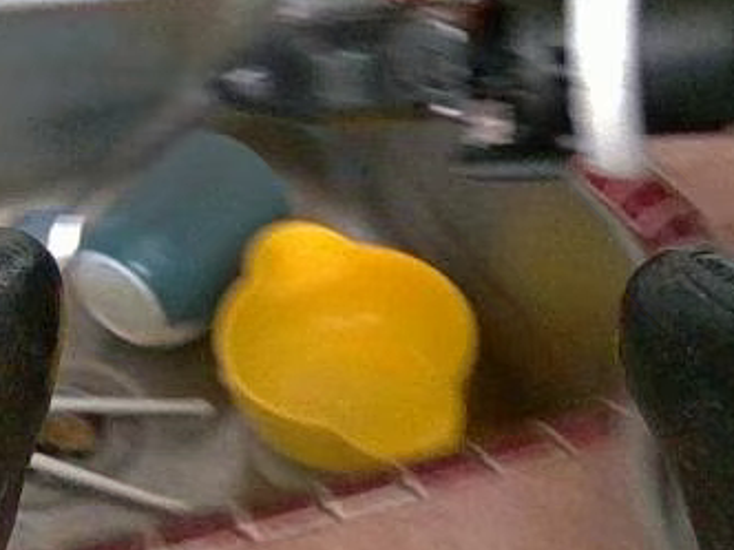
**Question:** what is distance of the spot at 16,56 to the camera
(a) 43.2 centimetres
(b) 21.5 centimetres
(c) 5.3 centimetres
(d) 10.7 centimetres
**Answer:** a

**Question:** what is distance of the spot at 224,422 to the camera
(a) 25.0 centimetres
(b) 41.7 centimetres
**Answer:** b

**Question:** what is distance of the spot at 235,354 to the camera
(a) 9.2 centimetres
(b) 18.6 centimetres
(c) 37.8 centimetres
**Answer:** c

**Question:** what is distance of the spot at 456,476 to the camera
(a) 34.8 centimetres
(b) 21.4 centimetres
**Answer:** b

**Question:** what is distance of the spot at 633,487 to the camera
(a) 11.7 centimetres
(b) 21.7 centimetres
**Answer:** b

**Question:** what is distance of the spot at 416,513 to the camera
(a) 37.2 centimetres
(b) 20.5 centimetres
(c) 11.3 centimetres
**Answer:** b

